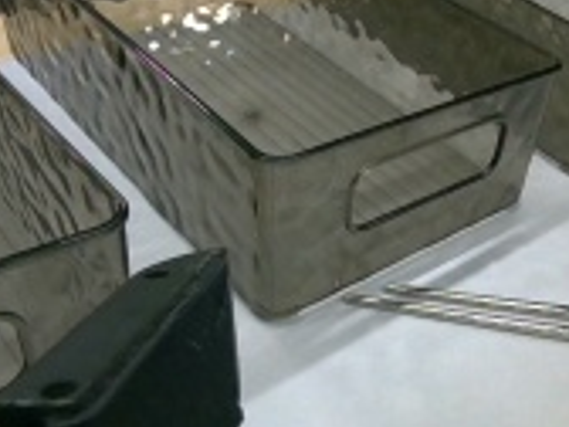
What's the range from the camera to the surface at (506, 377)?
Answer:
266 millimeters
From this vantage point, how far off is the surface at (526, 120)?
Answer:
309 millimeters
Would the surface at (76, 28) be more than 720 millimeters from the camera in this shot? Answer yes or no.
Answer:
No
